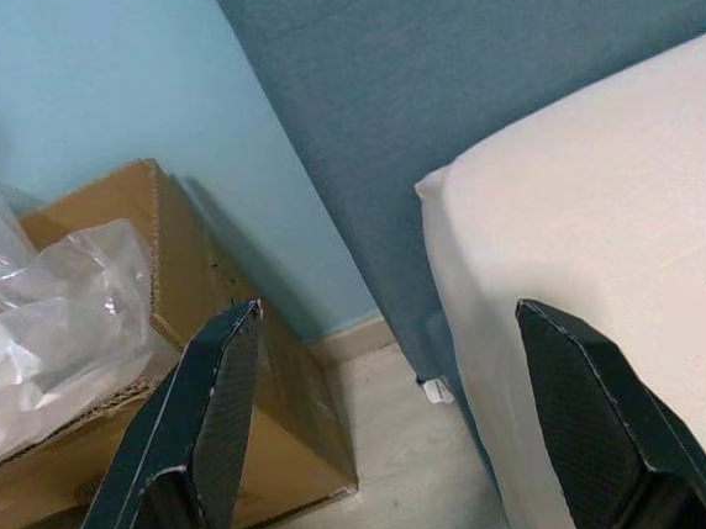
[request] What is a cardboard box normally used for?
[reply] It is used for storing, packing or shipping things.
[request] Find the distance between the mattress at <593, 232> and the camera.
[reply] 25.2 cm
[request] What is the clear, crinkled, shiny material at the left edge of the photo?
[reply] Clear plastic wrapping
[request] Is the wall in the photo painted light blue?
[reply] Yes, the wall is light blue.
